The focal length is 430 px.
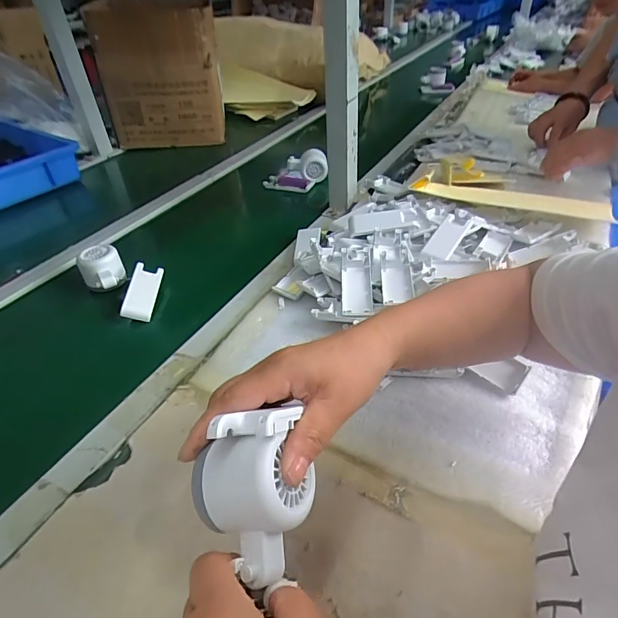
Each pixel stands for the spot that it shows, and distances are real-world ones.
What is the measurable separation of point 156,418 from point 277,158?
3.080ft

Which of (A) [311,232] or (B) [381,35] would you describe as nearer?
(A) [311,232]

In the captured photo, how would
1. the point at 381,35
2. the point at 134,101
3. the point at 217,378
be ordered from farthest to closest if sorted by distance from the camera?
the point at 381,35 > the point at 134,101 > the point at 217,378

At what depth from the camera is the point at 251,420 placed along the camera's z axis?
248mm

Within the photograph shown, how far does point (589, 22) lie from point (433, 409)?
79.49 inches

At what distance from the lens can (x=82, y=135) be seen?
1037 mm

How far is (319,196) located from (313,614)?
82.4 cm

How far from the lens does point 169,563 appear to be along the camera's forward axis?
0.349 metres

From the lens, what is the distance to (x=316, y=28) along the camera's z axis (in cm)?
132.9

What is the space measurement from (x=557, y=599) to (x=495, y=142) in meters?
0.941

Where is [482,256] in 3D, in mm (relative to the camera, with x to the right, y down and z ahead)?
(240, -73, 589)

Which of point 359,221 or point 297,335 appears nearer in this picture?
point 297,335

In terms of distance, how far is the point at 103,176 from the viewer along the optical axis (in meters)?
1.032

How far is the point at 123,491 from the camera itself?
395 millimetres

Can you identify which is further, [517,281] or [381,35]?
[381,35]

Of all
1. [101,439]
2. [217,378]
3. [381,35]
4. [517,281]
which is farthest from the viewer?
[381,35]

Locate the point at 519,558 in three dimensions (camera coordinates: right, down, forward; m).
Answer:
(0.167, 0.198, 0.338)

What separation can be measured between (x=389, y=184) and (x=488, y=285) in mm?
511

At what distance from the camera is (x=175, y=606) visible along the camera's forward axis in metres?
0.327

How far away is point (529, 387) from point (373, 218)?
0.319m

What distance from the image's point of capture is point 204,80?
100.9cm

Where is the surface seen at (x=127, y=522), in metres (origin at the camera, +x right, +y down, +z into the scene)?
(-0.159, 0.187, 0.373)

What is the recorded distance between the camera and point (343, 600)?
0.324 meters
